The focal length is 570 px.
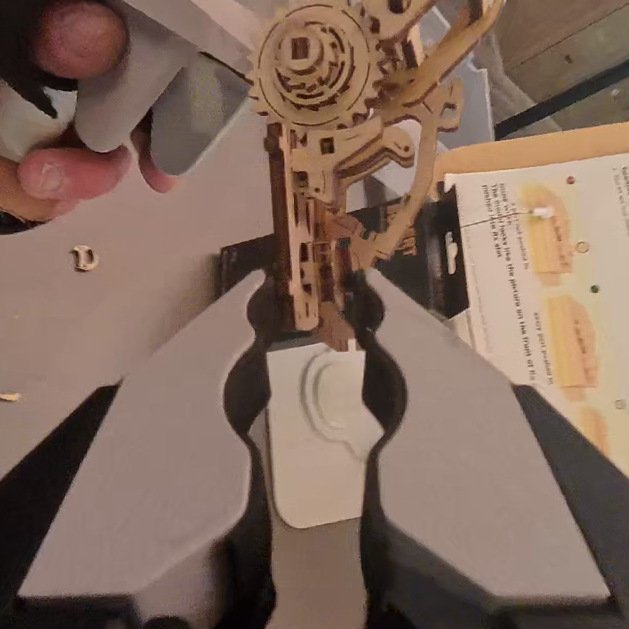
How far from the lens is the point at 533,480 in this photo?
0.076 m

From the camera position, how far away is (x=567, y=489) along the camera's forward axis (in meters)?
0.075

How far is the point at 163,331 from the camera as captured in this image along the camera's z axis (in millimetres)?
426

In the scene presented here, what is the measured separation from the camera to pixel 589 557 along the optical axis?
0.066 meters

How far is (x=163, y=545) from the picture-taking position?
67 millimetres

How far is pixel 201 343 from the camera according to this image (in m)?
0.103

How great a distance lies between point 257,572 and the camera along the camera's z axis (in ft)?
1.375
